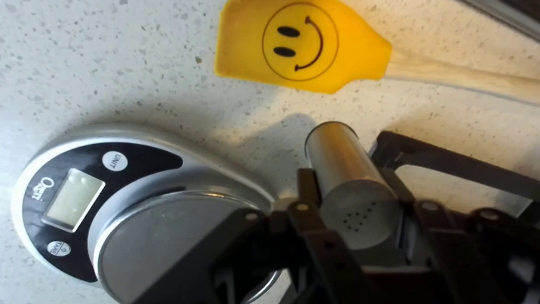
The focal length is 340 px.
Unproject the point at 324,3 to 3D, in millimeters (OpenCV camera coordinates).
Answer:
(34, -92, 212)

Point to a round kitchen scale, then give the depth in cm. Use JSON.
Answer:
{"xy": [116, 159], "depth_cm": 22.9}

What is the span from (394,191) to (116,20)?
0.183 meters

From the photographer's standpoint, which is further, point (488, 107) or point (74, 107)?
point (488, 107)

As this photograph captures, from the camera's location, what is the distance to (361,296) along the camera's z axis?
7.4 cm

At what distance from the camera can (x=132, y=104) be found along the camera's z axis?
234mm

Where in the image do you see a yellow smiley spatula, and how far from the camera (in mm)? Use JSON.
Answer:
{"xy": [301, 41], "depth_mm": 218}

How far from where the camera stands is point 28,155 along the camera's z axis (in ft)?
0.794

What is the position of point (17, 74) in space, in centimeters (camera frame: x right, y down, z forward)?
(-15.3, -4.7, 21.4)

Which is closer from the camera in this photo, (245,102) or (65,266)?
(245,102)

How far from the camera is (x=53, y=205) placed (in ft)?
0.797

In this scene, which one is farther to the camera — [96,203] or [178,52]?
[96,203]

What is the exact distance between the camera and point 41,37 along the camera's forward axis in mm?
205

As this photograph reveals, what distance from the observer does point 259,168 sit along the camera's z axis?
0.918ft

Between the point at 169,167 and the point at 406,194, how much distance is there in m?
0.160

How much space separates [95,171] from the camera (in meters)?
0.232

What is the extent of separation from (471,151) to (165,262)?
0.929 feet

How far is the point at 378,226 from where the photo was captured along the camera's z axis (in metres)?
0.147

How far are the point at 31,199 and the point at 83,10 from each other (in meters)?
0.132
